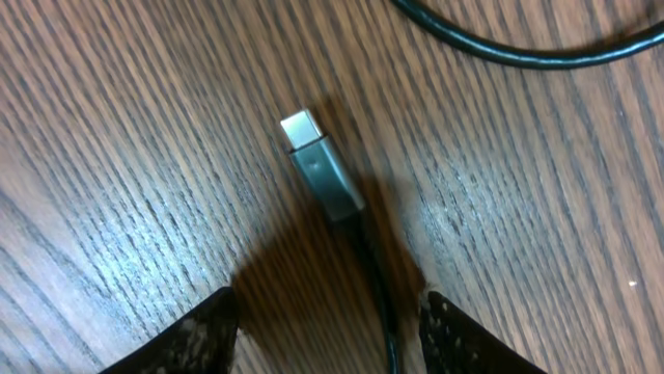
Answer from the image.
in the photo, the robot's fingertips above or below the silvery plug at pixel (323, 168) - below
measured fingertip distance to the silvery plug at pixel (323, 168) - 4.0 centimetres
